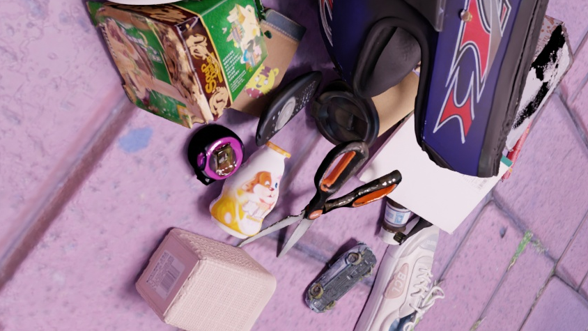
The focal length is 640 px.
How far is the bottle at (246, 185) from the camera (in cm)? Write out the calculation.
Edges: (279, 146), (226, 233)
Physical size parallel to the image plane: about 11.4 cm
Size in pixels = sqrt((279 - 226)^2 + (233 - 146)^2) = 102 px
Distance from the camera = focal length * physical size / size in pixels = 640 * 11.4 / 102 = 71.5 cm
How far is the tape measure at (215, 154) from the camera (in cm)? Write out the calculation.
Edges: (210, 123), (210, 184)
Physical size parallel to the image plane: about 6.4 cm
Size in pixels = 184 - 123 = 61 px
Distance from the camera = focal length * physical size / size in pixels = 640 * 6.4 / 61 = 67.1 cm
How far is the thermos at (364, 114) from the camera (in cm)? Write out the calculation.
Edges: (310, 110), (416, 94)
Physical size parallel to the image plane: about 13.5 cm
Size in pixels = sqrt((416 - 310)^2 + (110 - 94)^2) = 107 px
Distance from the camera = focal length * physical size / size in pixels = 640 * 13.5 / 107 = 80.7 cm
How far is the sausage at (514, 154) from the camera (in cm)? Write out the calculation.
Edges: (530, 121), (505, 179)
Physical size parallel to the image plane: about 11.8 cm
Size in pixels = sqrt((530 - 505)^2 + (179 - 121)^2) = 63 px
Distance from the camera = focal length * physical size / size in pixels = 640 * 11.8 / 63 = 119.9 cm
